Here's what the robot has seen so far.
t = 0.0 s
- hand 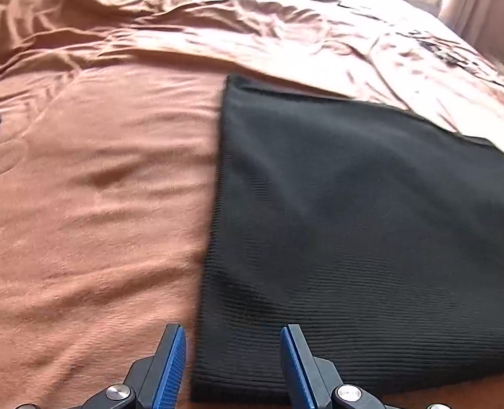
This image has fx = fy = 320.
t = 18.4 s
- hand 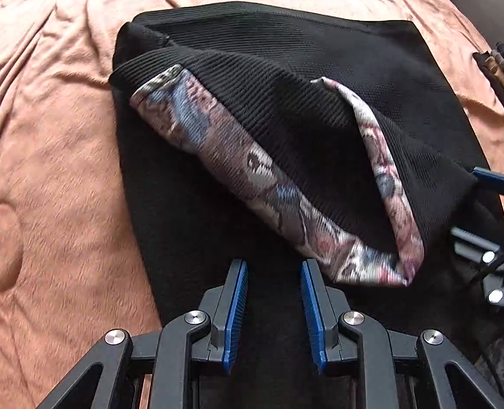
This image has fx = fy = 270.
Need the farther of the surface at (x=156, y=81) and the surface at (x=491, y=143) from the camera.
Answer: surface at (x=491, y=143)
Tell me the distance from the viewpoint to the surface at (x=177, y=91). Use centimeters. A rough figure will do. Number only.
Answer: 10
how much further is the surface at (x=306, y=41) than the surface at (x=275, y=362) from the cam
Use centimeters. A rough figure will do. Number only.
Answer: 5
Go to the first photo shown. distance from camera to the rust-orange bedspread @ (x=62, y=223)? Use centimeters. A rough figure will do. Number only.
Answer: 20
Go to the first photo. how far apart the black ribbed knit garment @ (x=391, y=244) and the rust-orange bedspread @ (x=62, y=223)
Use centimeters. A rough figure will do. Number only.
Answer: 23
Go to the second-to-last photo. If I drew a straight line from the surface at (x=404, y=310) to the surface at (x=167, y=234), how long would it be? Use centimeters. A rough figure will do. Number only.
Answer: 16
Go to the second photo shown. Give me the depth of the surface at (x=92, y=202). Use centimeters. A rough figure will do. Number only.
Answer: 12
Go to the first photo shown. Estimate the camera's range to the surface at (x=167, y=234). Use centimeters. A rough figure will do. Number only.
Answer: 20
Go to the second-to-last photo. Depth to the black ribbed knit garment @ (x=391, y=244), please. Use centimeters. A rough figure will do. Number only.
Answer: 21
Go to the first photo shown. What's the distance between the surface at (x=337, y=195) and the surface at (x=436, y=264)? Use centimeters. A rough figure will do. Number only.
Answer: 9
